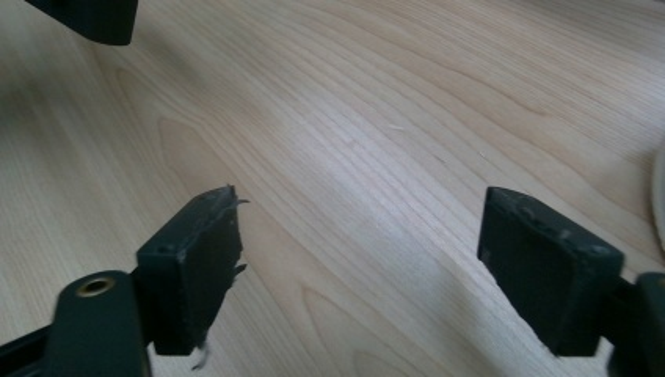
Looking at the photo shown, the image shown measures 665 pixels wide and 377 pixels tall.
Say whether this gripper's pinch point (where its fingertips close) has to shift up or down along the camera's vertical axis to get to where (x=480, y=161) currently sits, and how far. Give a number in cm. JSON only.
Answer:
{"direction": "up", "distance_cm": 1.8}

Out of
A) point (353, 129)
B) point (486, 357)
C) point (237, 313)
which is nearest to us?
point (486, 357)

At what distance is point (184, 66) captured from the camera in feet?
0.68

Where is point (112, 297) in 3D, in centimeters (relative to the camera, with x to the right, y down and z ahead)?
(-3.9, 2.0, 6.1)

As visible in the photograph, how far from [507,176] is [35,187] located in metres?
0.24

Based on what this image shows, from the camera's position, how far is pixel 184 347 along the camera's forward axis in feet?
0.23

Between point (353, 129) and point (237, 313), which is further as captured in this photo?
point (353, 129)

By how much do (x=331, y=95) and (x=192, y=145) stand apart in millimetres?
78

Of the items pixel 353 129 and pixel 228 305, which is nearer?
pixel 228 305

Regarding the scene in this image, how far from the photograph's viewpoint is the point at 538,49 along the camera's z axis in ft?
0.54

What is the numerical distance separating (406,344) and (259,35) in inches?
7.26

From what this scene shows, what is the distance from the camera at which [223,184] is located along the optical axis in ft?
0.54

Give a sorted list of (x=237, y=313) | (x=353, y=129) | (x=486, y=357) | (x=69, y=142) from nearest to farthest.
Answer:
1. (x=486, y=357)
2. (x=237, y=313)
3. (x=353, y=129)
4. (x=69, y=142)

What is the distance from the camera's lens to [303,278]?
0.456 ft

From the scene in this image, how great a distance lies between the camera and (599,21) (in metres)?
0.17

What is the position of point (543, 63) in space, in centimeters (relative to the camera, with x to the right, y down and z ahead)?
(10.1, -6.0, 16.2)

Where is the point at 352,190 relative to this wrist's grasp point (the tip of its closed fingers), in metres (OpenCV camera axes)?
(0.000, -0.005, 0.039)

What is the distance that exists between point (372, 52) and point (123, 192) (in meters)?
0.15

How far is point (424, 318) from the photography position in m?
0.12

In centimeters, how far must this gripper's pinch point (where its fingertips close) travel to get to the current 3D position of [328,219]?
3.8

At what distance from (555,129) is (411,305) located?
98 millimetres

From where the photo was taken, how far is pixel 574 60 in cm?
16.0

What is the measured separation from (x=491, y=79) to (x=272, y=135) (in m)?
0.11

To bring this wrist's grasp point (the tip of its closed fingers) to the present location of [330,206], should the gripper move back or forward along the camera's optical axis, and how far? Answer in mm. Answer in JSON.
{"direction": "forward", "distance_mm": 38}

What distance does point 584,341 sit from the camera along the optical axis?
6.7cm

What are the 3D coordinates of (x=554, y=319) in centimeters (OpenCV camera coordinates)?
(4.5, 2.6, 6.8)

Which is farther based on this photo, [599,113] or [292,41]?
[292,41]
